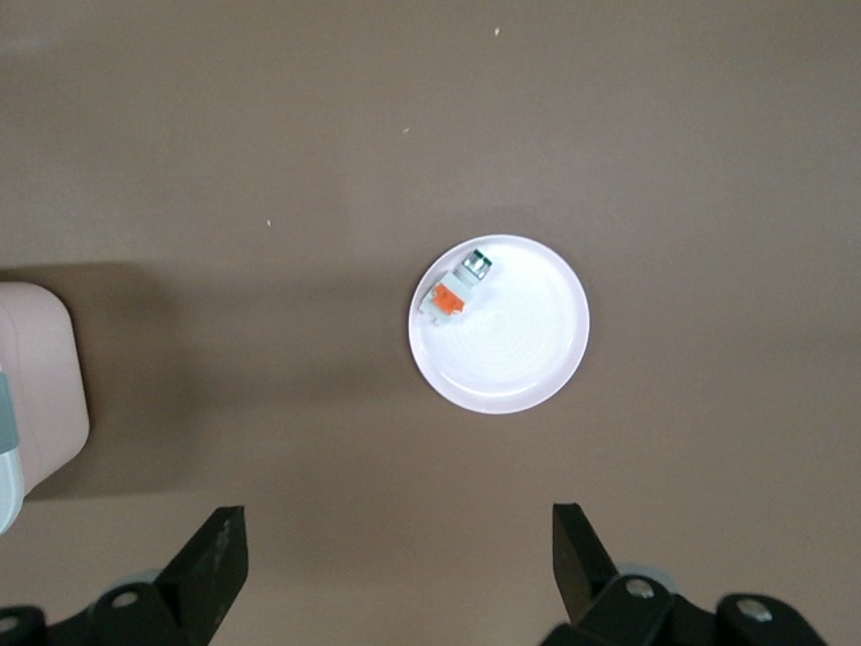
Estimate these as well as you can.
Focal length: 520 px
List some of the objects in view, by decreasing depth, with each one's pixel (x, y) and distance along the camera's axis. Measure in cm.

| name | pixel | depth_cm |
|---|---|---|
| white plate | [523, 333] | 54.9 |
| pink plastic container | [43, 413] | 48.1 |

